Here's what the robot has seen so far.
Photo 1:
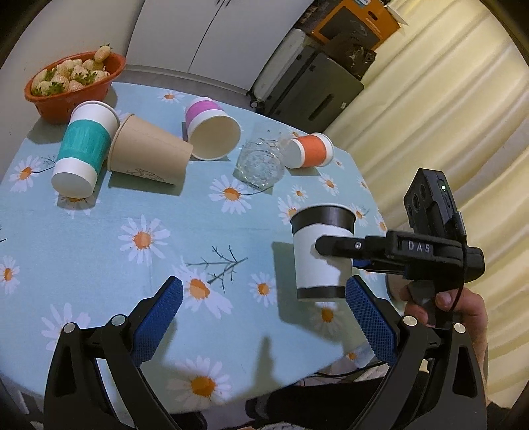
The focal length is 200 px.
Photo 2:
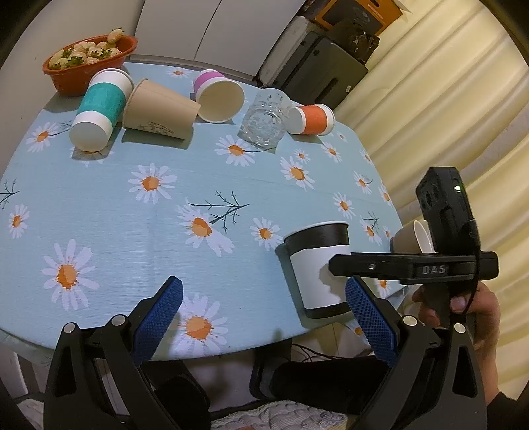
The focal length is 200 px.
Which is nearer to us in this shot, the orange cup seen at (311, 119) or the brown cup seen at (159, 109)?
The brown cup.
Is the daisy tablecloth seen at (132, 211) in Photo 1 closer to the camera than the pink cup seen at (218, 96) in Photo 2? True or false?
True.
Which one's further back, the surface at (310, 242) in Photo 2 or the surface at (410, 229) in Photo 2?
The surface at (410, 229) in Photo 2.
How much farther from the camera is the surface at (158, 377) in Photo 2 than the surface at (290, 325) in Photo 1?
11.3 centimetres.
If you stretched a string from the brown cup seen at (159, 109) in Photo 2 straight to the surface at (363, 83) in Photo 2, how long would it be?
126.2 centimetres.
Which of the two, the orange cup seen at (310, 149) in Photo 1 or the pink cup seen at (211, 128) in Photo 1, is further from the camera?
The orange cup.
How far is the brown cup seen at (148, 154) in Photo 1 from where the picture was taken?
17.5 centimetres.
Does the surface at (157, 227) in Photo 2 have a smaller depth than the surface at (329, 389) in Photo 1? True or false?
True.
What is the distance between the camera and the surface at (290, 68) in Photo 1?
100.4 centimetres.
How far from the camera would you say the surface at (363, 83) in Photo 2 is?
93.3 centimetres.
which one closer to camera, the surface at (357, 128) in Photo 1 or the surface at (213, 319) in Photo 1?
The surface at (213, 319) in Photo 1.
